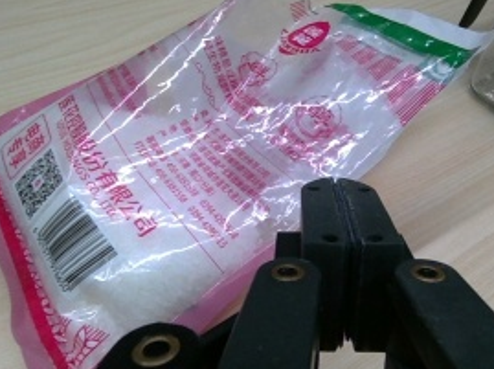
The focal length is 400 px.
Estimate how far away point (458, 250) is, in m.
0.193
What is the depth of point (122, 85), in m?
0.166
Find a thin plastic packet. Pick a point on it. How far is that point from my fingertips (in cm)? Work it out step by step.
Where the fingertips would meet: at (344, 220), depth: about 11.2 cm
Thin plastic packet: at (134, 178), depth: about 15.6 cm
Ahead = object depth - fingertip depth = 15.6 - 11.2 = 4.4 cm
Right of the fingertips: about -7.8 cm
Down from the fingertips: about -1.5 cm
Distance = sqrt(ahead^2 + right^2 + down^2) = sqrt(4.4^2 + (-7.8)^2 + (-1.5)^2) = 9.1 cm
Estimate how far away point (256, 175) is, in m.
0.162
